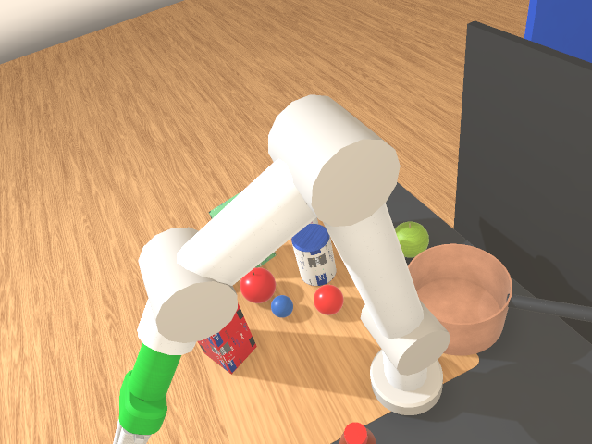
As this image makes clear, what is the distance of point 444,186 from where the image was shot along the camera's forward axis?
209.1 cm

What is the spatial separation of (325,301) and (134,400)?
0.411 m

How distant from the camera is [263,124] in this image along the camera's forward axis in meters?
2.741

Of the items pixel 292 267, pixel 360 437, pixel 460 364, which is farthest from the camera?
pixel 292 267

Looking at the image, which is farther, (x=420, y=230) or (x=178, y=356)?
(x=420, y=230)

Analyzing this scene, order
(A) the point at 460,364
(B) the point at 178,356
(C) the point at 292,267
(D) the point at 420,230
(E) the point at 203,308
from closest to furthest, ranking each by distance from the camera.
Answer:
1. (E) the point at 203,308
2. (B) the point at 178,356
3. (A) the point at 460,364
4. (D) the point at 420,230
5. (C) the point at 292,267

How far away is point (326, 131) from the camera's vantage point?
15.41 inches

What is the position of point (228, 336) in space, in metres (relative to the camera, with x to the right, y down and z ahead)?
(-0.114, 0.192, 0.798)

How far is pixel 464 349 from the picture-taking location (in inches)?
30.68

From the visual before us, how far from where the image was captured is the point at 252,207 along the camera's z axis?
0.439 meters

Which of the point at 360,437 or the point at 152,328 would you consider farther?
the point at 360,437

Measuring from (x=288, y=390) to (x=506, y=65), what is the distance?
29.27 inches

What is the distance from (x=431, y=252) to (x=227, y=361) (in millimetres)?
408

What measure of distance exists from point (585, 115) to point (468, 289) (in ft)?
1.193

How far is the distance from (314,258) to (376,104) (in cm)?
197.4

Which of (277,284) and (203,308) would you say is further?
(277,284)

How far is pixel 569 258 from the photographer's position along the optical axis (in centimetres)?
101.3

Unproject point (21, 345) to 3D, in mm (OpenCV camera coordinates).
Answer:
(-1077, 485, 1867)

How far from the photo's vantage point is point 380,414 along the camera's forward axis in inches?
29.45

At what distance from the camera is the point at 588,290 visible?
1.003m

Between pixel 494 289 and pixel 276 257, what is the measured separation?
0.440m

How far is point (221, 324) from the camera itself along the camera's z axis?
1.687ft

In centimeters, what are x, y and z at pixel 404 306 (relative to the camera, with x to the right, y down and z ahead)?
(13.2, 10.2, 57.6)
